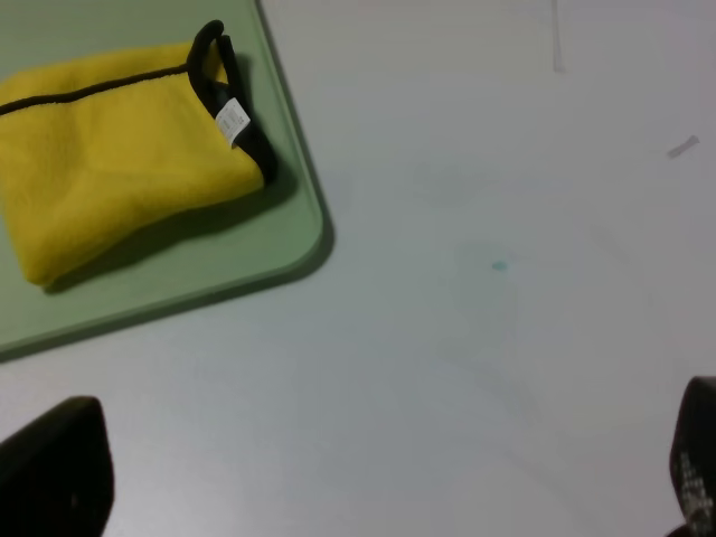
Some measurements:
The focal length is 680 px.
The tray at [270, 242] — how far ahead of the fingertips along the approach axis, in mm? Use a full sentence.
In the pointing direction, the distance still to close between the jaws and the tray at [270, 242] is 313 millimeters.

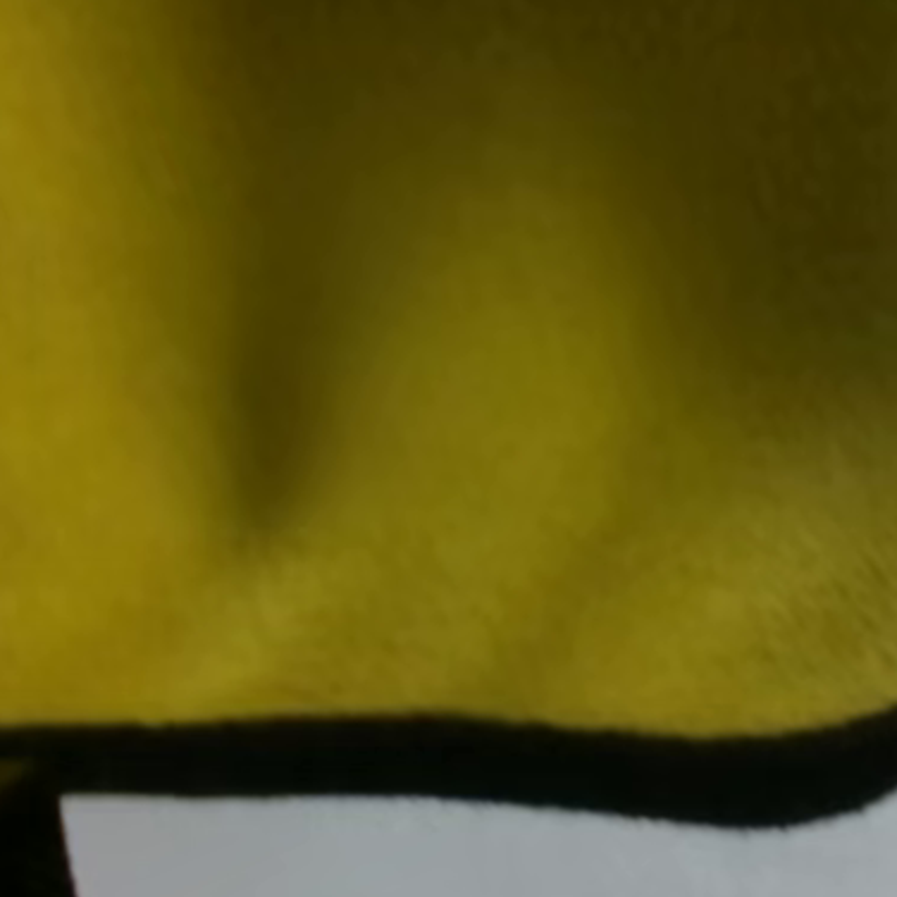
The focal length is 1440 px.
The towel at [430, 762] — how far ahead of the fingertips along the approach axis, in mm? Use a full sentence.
In the pointing direction, the distance still to close between the jaws and the towel at [430, 762] is 49 millimeters.

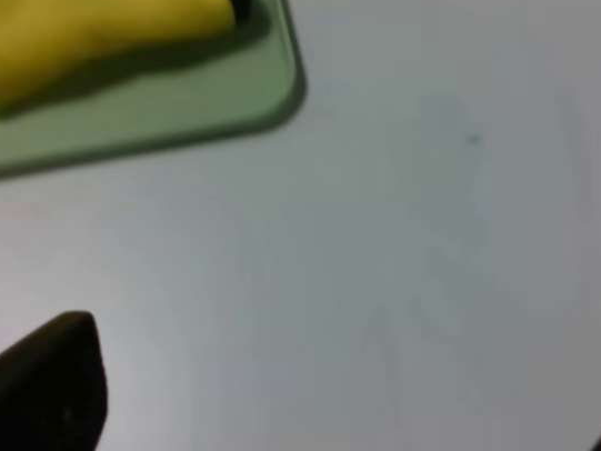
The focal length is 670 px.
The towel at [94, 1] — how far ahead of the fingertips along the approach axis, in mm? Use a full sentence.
In the pointing direction, the distance still to close between the jaws and the towel at [94, 1] is 297 millimeters.

